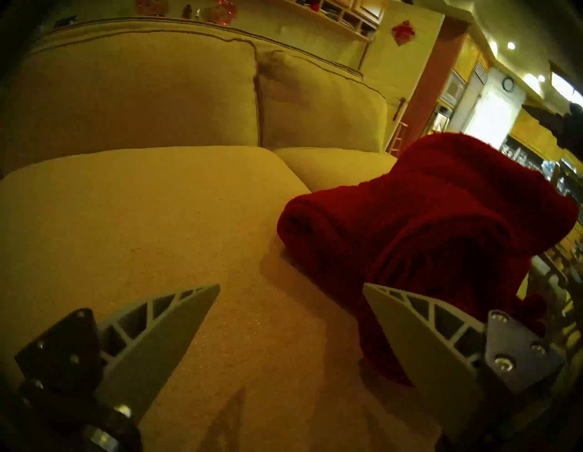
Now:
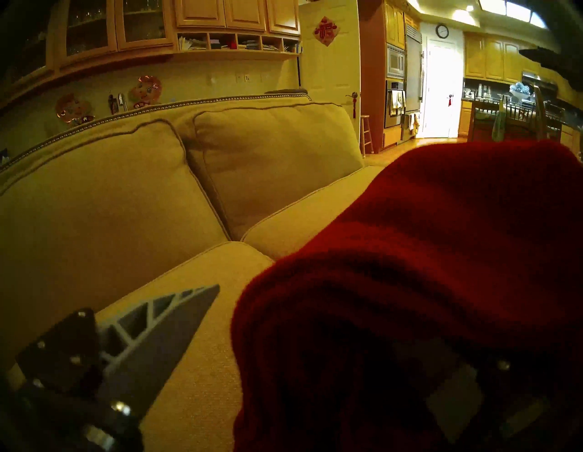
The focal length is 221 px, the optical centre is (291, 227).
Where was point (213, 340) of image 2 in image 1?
[247, 181]
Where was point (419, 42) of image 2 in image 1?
[483, 83]
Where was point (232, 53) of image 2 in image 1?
[312, 14]
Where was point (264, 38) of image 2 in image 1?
[345, 14]
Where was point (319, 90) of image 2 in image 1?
[373, 80]
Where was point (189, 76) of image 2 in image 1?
[264, 17]
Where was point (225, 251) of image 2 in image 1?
[263, 153]
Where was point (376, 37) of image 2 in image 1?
[446, 60]
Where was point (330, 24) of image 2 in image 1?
[410, 28]
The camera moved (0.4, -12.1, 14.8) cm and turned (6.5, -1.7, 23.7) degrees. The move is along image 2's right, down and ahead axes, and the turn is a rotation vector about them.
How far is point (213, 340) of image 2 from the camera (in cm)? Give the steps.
Match in image 1: (247, 181)
Lens distortion: too large to triangulate
Depth ≈ 22.1 cm
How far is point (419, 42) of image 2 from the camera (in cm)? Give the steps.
Match in image 1: (483, 83)
Lens distortion: too large to triangulate
Depth ≈ 343.5 cm
